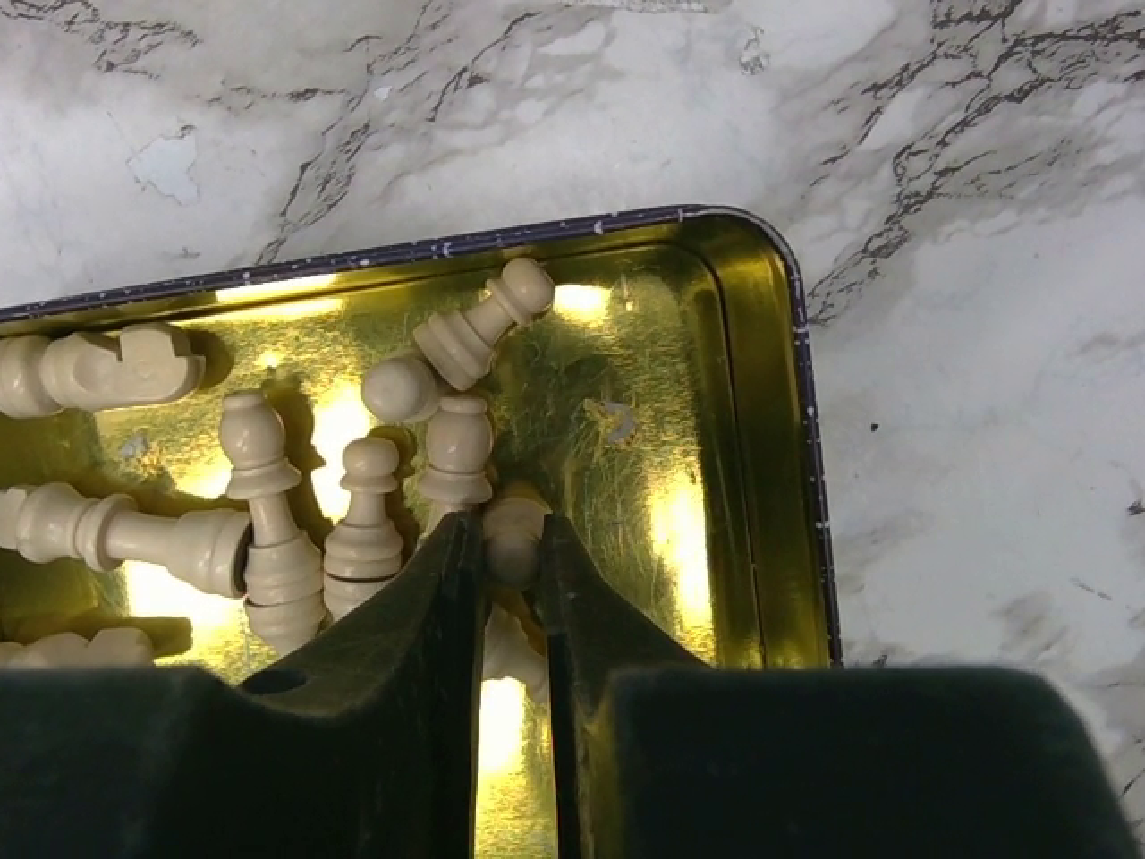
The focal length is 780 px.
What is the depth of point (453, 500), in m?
0.154
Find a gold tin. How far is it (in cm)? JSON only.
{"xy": [650, 392], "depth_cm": 16.6}
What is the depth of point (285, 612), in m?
0.156
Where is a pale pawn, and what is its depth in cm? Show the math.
Position in the image: (460, 335)
Edges: (431, 366), (549, 277)
Apparent size = √((549 - 431)² + (366 - 277)²) = 148 px
Actual size ≈ 2.8 cm
Depth = focal length × actual size / apparent size = 780 × 2.8 / 148 = 14.8 cm
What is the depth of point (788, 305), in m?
0.115
